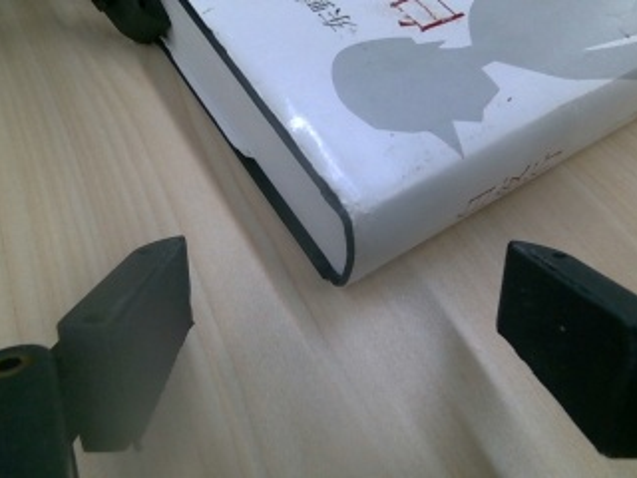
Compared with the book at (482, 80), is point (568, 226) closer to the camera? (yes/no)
No
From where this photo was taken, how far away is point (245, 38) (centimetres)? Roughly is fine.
12 centimetres
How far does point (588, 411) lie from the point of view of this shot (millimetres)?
71 millimetres
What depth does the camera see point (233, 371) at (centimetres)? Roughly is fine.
11 centimetres
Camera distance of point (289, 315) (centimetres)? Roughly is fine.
12 centimetres
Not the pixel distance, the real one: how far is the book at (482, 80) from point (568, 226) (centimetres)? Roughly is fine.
6 centimetres
